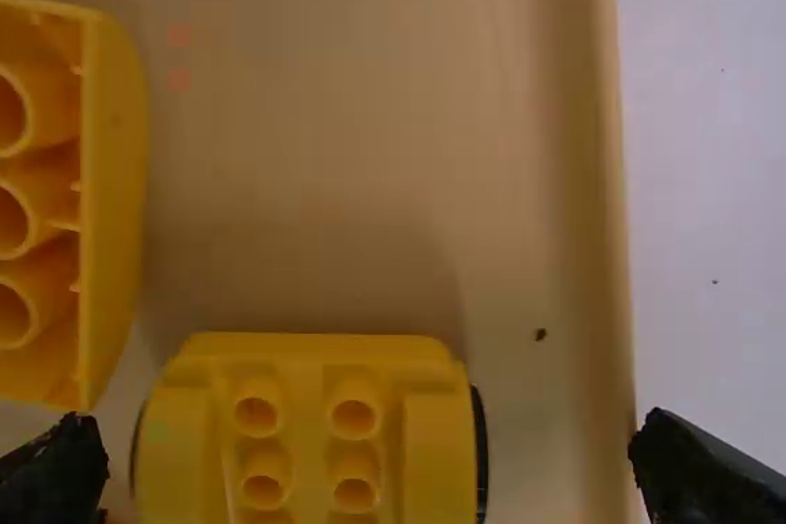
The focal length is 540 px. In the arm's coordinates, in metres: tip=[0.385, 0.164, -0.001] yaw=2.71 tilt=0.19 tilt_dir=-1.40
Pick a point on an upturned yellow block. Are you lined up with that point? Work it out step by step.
Upturned yellow block: at (112, 232)
Going straight down, the gripper lands at: (359, 446)
Offset right in the picture ≈ -0.039 m
Offset up in the picture ≈ 0.039 m
Picture right, in the arm's axes = (cos(yaw), sin(yaw)) = (cos(2.71), sin(2.71)) = (-0.908, 0.418)
Picture up, in the arm's axes = (-sin(yaw), cos(yaw)) = (-0.418, -0.908)
Move = offset right × picture right + offset up × picture up = -0.039 × (-0.908, 0.418) + 0.039 × (-0.418, -0.908) = (0.019, -0.052) m
New position = tip + move = (0.385, 0.164) + (0.019, -0.052) = (0.404, 0.112) m
Distance to move = √(0.019² + (-0.052)²) = 0.055 m
Lined up (within 0.02 m)? 0.055 ≥ 0.02, so no
